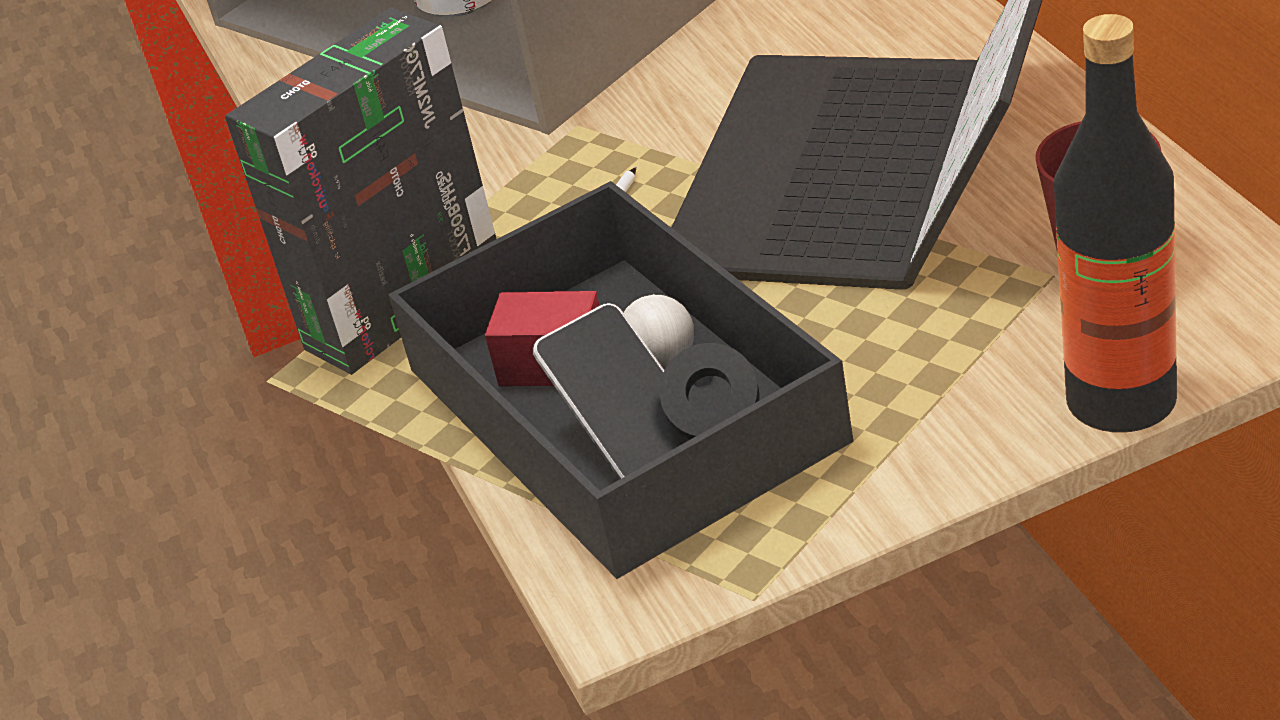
Question: What's the z-distance of the bottle at pixel x=1116, y=249 from the camera?
Answer: ~1.40 m.

Question: Depth estimate for the ball at pixel x=661, y=326, please.
Answer: ~1.59 m.

Question: Please estimate how far the bottle at pixel x=1116, y=249 lies from the surface at x=776, y=91.
Answer: ~0.54 m.

Question: the depth at the phone at pixel x=610, y=387?
Answer: ~1.55 m.

Question: Any idea how far the ball at pixel x=661, y=326 is from the phone at pixel x=610, y=387?
Answer: ~0.07 m.

Question: Compute the depth of the surface at x=252, y=353 in camera coordinates.
Answer: ~3.29 m.

Question: Tell me the distance from the viewpoint to the surface at x=597, y=527.
Answer: ~1.46 m.

Question: How far is the surface at x=573, y=94 from me, looking through this camera?
Answer: ~1.92 m.

